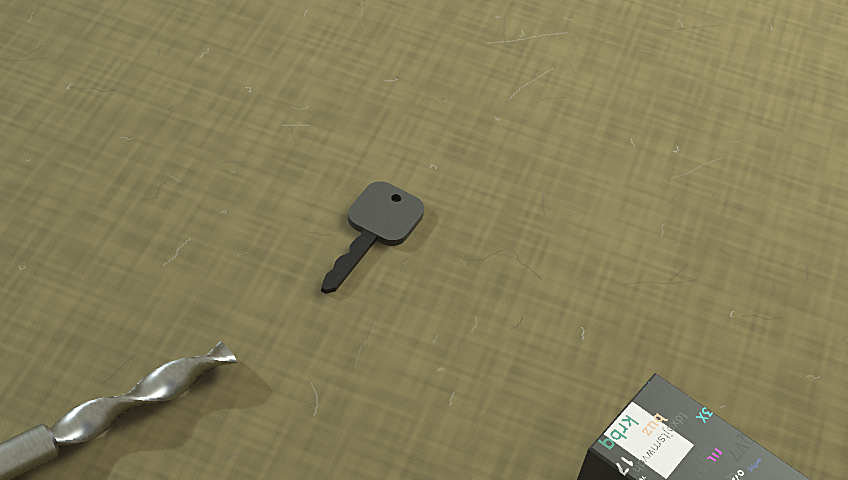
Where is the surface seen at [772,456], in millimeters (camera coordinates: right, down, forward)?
(108, 67, 429)

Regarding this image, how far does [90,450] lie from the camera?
1.501ft

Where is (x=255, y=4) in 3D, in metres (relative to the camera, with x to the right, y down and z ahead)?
(-0.073, -0.102, 0.601)

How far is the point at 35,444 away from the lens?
44.4 centimetres

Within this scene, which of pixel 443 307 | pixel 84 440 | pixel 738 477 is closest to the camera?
pixel 738 477

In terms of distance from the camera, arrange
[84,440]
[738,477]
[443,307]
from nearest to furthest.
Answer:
[738,477] < [84,440] < [443,307]

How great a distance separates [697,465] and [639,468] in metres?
0.018

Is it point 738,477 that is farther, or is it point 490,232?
point 490,232

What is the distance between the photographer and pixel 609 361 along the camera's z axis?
0.500 m

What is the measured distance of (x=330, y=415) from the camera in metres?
0.475

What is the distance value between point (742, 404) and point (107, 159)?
0.256 m

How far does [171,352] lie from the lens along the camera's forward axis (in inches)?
19.07

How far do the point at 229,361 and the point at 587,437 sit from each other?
0.126 metres

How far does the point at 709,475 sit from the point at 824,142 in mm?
210

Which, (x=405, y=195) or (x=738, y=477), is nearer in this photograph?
(x=738, y=477)

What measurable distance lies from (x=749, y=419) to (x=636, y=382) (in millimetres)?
41

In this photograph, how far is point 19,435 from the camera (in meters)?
0.446

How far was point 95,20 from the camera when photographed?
585mm

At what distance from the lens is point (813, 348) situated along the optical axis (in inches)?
20.17

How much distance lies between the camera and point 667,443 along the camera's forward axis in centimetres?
42.9

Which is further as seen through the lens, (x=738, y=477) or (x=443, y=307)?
(x=443, y=307)

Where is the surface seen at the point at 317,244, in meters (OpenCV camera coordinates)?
(-0.040, 0.002, 0.521)

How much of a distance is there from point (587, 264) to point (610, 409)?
6.4cm
